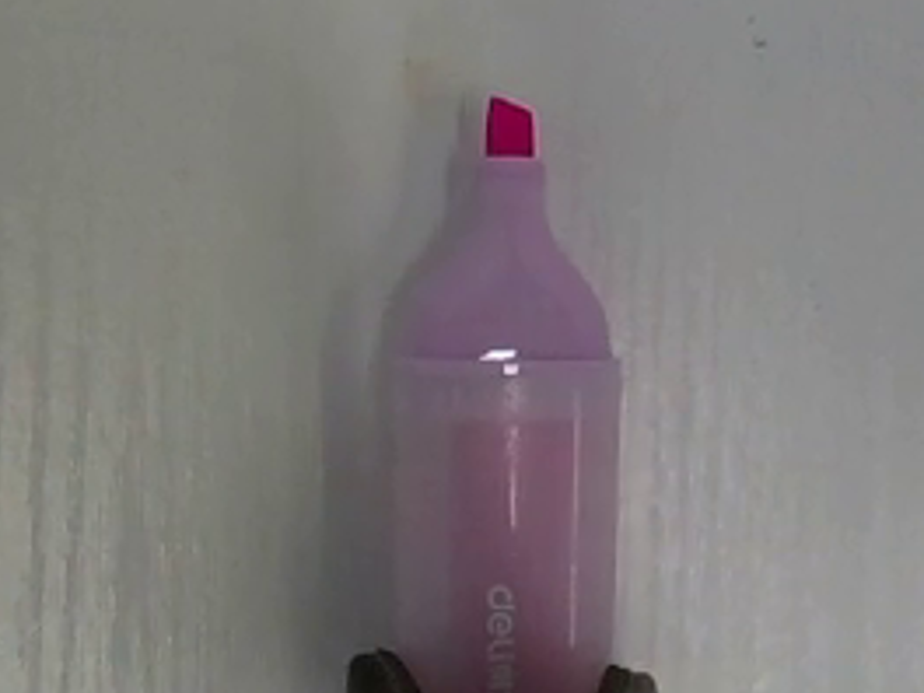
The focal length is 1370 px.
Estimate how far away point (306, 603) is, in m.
0.149
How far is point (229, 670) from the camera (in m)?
0.148
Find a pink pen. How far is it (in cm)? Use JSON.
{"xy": [505, 376], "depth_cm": 13.8}
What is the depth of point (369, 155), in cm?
14.4
